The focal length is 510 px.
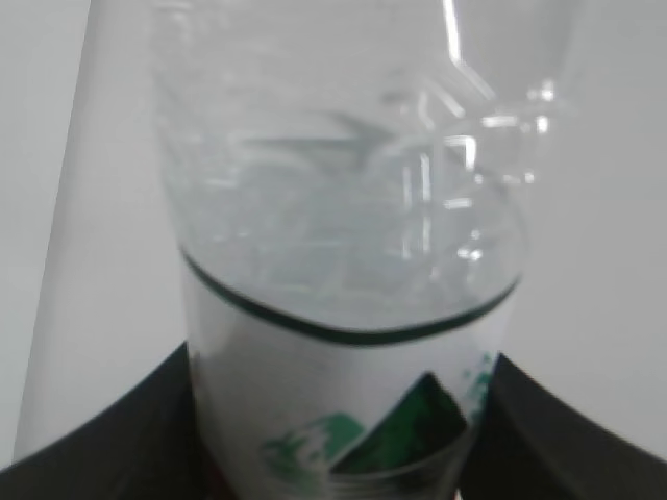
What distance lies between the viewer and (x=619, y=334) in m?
0.36

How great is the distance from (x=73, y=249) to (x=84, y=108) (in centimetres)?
12.8

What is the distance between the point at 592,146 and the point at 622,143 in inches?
0.79

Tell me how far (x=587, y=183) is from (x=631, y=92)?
7.4cm

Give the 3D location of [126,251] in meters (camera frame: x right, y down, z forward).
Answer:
(-0.185, 0.018, 0.454)

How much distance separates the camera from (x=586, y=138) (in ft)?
1.25

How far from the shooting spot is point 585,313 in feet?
1.19

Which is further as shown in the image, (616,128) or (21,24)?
(21,24)

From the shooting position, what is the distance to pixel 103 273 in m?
0.45

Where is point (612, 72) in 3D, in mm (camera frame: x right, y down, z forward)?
(205, -118, 381)

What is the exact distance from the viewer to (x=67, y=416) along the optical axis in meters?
0.42

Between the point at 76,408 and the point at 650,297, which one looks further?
the point at 76,408

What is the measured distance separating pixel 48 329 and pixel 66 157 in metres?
0.15

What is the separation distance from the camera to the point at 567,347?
0.36 metres

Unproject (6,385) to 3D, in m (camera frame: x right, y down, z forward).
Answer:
(-0.269, 0.126, 0.421)

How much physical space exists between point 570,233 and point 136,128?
36.8 centimetres

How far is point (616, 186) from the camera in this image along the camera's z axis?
0.37 meters

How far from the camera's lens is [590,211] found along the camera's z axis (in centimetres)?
37.2

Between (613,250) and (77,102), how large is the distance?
46.4 centimetres

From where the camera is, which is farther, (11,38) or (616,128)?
(11,38)

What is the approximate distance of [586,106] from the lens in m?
0.38
